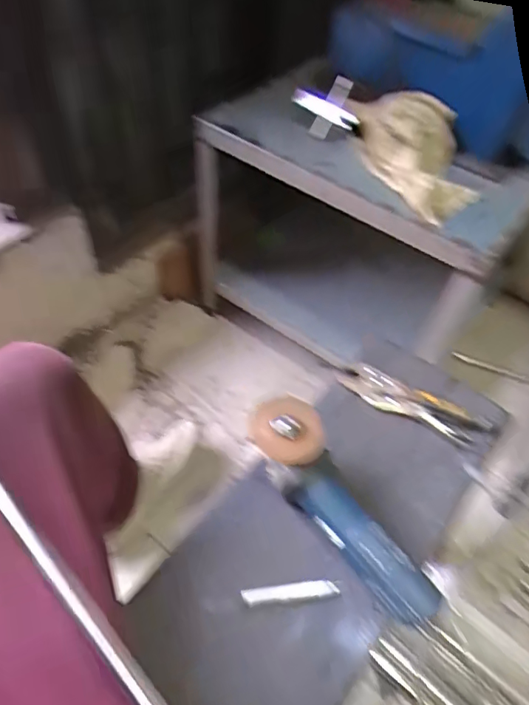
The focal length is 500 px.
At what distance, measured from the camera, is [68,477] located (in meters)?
0.605

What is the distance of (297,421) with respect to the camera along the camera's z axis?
60.3 cm

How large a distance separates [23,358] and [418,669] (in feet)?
2.737

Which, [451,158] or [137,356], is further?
[137,356]

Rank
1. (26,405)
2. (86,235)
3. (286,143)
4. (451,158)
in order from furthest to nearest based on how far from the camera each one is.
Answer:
(86,235) > (286,143) > (451,158) > (26,405)

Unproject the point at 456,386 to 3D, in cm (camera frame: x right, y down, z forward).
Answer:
(29.9, 5.3, 78.0)

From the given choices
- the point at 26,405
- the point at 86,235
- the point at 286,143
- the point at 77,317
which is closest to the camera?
the point at 26,405

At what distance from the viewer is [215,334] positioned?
1.309 meters

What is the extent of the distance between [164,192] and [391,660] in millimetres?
1011

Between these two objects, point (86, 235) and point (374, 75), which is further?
point (86, 235)

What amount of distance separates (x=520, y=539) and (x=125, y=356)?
0.976 meters

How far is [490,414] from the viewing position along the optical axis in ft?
2.501

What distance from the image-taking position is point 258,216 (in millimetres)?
1117

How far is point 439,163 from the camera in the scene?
33.15 inches

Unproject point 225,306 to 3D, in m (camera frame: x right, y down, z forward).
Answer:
(-0.101, -0.120, 1.306)

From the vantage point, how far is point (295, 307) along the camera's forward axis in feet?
4.101

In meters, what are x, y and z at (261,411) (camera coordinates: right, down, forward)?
(-0.003, 0.075, 0.631)

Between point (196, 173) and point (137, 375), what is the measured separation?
0.488m

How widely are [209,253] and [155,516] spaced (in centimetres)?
61.5

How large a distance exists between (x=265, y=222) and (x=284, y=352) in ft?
1.093

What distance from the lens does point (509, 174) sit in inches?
33.69

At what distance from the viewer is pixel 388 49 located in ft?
2.869

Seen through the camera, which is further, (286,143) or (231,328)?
(231,328)
